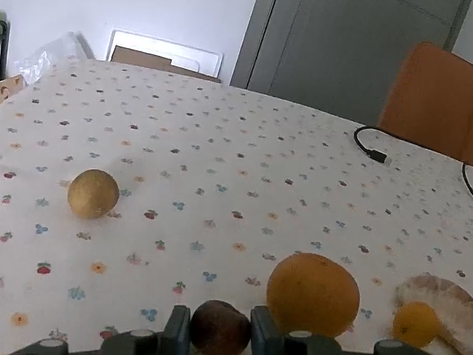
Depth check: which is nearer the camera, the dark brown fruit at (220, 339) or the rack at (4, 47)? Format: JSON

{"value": "dark brown fruit"}

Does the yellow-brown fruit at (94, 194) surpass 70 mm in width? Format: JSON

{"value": false}

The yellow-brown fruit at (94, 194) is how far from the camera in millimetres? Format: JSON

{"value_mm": 207}

